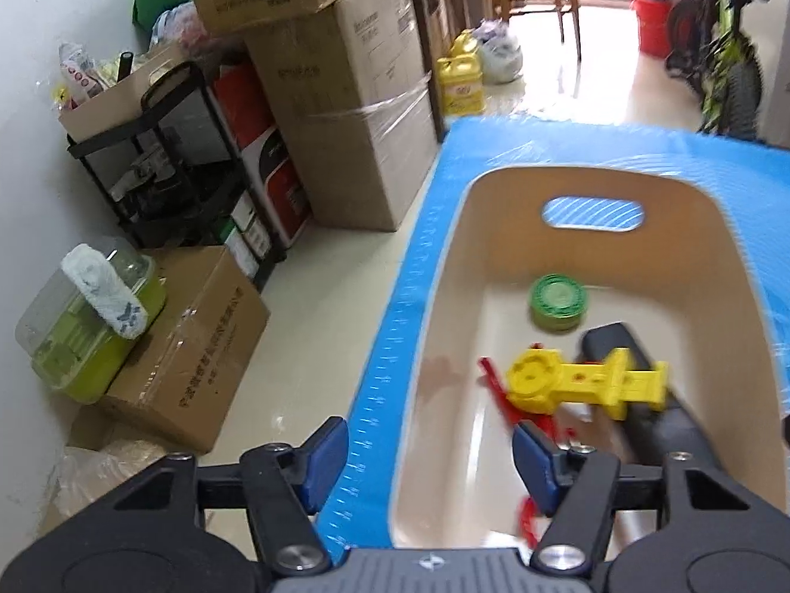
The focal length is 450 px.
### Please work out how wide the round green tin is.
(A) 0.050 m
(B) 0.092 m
(A)

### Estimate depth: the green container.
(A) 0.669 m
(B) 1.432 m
(A)

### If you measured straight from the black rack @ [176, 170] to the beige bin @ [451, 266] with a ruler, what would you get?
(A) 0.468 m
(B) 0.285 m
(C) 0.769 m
(C)

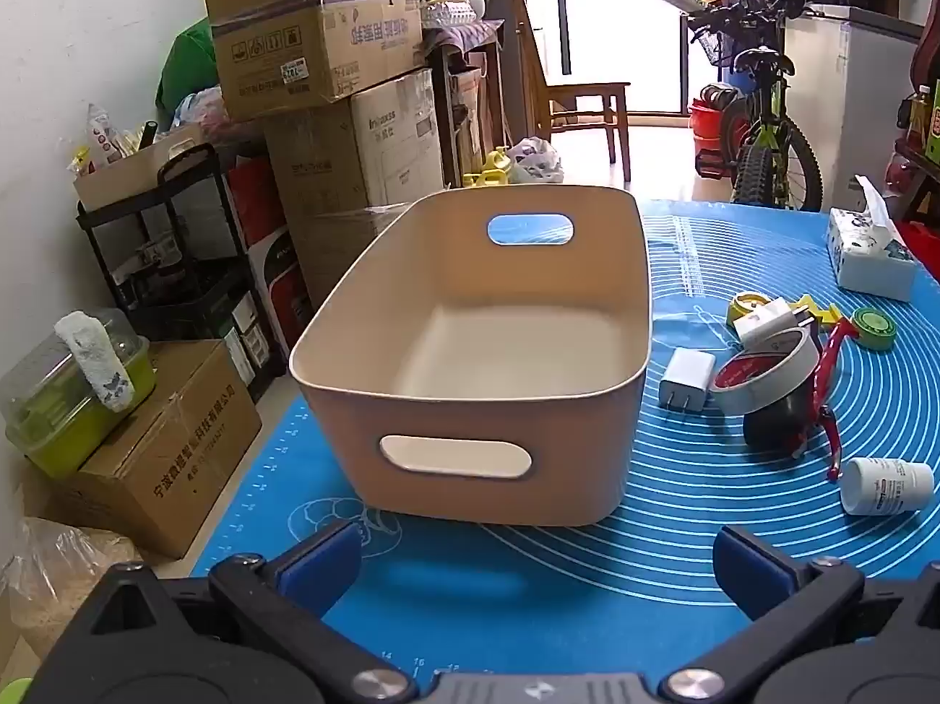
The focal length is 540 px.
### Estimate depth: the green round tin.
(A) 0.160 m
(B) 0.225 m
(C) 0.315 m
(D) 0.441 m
(D)

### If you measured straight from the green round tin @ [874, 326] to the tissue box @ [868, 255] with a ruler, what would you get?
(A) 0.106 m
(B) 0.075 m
(A)

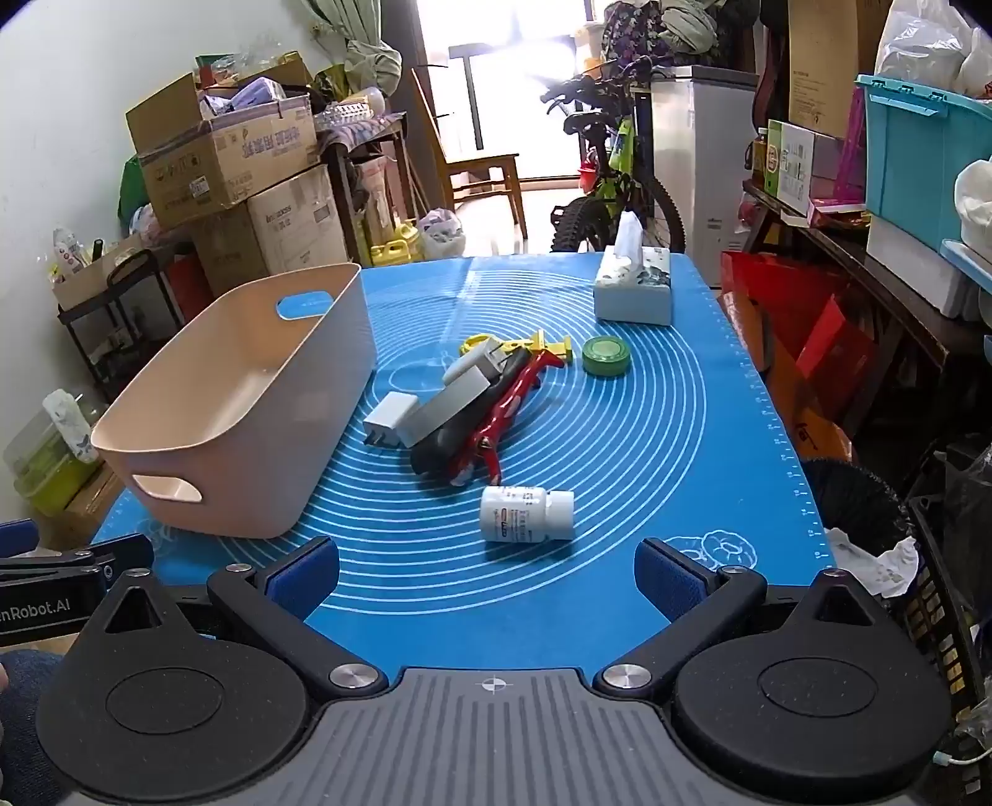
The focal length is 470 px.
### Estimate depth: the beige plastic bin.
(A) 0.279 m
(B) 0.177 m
(A)

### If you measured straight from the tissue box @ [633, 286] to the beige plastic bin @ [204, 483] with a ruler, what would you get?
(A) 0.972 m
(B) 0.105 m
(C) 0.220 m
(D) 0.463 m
(D)

